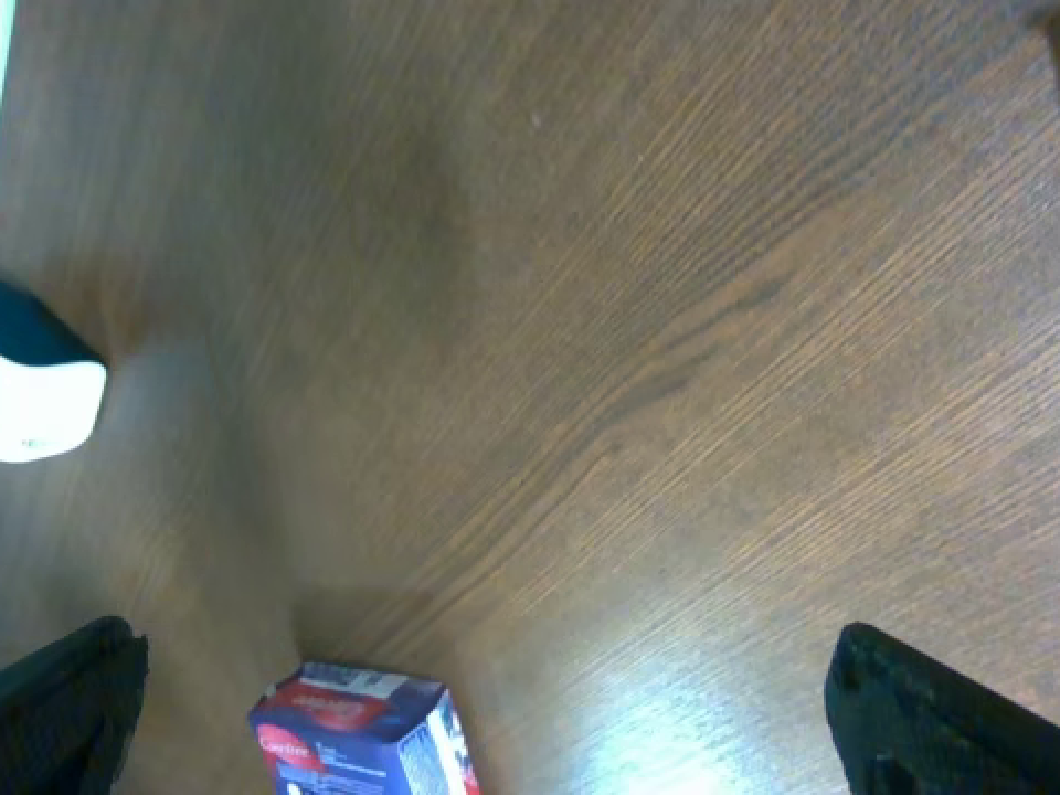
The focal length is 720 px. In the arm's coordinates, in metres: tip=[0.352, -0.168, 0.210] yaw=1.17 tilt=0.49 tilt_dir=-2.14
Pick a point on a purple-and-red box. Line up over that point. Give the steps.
Purple-and-red box: pixel (358, 729)
Going straight down, the gripper lands at: (748, 316)
Offset right in the picture ≈ -0.168 m
Offset up in the picture ≈ -0.248 m
Picture right, in the arm's axes = (cos(yaw), sin(yaw)) = (cos(1.17), sin(1.17)) = (0.390, 0.921)
Picture up, in the arm's axes = (-sin(yaw), cos(yaw)) = (-0.921, 0.390)
Move = offset right · picture right + offset up · picture up = -0.168 · (0.390, 0.921) + (-0.248) · (-0.921, 0.390) = (0.163, -0.251) m
New position = tip + move = (0.352, -0.168) + (0.163, -0.251) = (0.515, -0.419) m
Length of the move = √(0.163² + (-0.251)²) = 0.299 m
Already lined up (within 0.02 m)? 0.299 ≥ 0.02, so no
